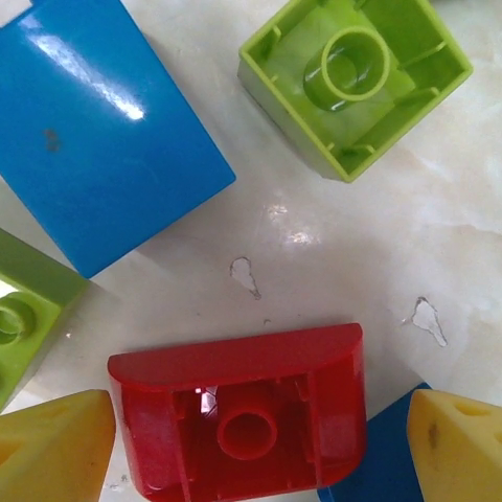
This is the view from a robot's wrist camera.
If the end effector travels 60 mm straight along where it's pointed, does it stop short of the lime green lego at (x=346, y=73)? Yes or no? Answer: no
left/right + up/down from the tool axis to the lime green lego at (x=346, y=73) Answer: right 19 mm; up 69 mm
